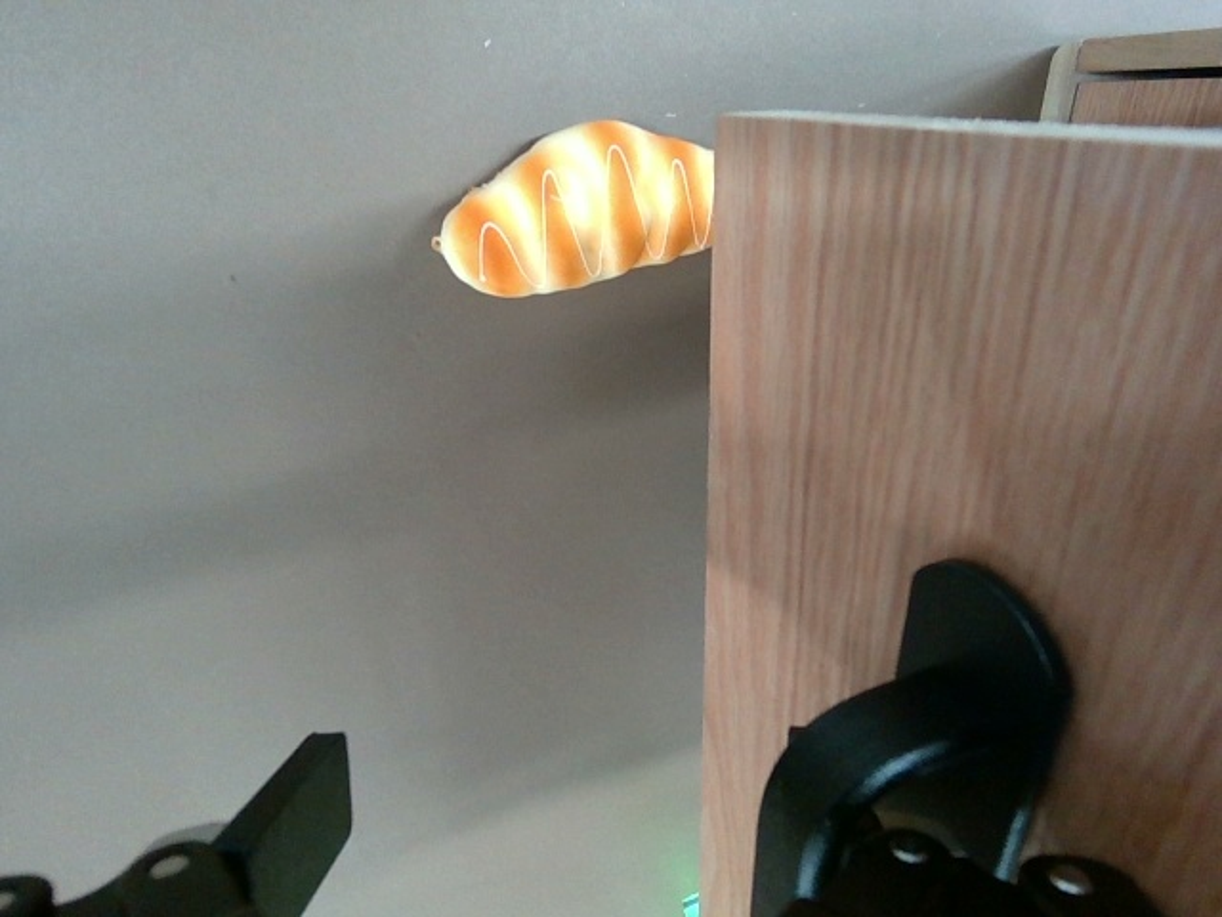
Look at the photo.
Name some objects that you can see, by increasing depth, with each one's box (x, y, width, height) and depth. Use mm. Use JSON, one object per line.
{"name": "wooden cabinet door", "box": [703, 117, 519, 800], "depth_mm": 112}
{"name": "orange bread toy", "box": [433, 120, 281, 178], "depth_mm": 289}

